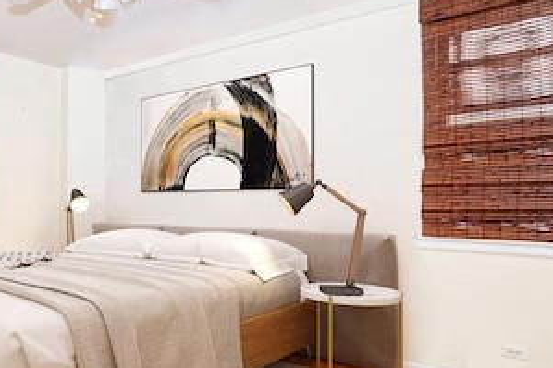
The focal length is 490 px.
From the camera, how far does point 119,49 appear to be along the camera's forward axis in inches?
163

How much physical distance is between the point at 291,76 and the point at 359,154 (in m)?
0.77

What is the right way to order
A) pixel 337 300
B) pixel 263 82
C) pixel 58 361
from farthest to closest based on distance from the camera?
pixel 263 82 > pixel 337 300 > pixel 58 361

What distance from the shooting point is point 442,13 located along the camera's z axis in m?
3.24

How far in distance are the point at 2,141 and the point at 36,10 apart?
137 centimetres

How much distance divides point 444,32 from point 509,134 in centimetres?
71

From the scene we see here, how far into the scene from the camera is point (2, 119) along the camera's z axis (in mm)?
4023

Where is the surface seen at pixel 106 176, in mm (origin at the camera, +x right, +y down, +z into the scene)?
(-1720, -80, 4682)

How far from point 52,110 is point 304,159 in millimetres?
2551

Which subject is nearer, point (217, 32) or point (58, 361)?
point (58, 361)

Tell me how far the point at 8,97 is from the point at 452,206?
365 centimetres

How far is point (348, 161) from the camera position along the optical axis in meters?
3.48

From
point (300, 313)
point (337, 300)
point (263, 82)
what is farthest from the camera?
point (263, 82)

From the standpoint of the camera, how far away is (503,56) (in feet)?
10.2

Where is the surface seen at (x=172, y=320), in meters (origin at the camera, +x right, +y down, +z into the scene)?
(-0.46, 0.60, 2.05)

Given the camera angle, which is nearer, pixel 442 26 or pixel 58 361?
pixel 58 361

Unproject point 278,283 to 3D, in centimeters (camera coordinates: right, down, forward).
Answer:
(-1, 61, 300)

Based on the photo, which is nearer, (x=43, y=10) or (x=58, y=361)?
(x=58, y=361)

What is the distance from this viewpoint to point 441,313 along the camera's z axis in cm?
316

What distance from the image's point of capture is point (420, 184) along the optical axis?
3.26 meters

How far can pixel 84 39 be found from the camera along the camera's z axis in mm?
3866

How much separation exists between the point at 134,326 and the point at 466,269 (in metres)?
2.06

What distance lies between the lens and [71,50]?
161 inches
